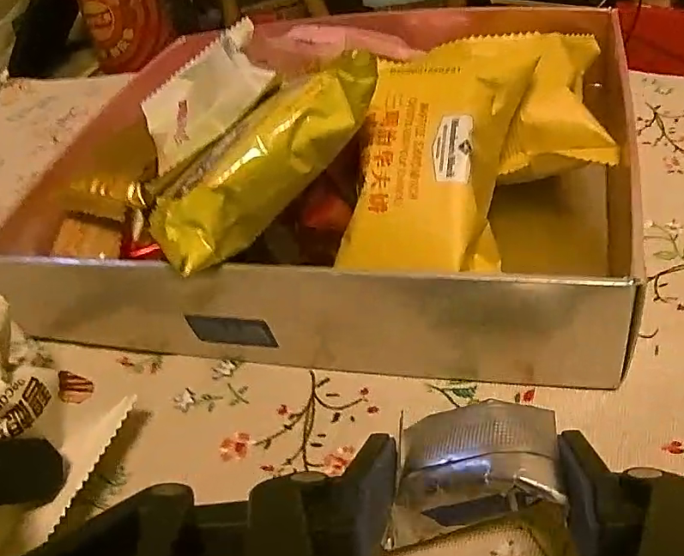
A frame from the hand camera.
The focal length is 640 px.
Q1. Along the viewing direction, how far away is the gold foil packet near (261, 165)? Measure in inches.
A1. 7.3in

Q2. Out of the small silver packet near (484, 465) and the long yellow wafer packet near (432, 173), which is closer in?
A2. the small silver packet

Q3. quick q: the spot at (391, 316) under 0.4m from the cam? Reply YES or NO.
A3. YES

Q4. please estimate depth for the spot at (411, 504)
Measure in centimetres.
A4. 12.9cm

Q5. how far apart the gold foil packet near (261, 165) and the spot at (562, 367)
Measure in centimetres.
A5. 10.7cm

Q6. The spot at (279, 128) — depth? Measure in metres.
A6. 0.186m

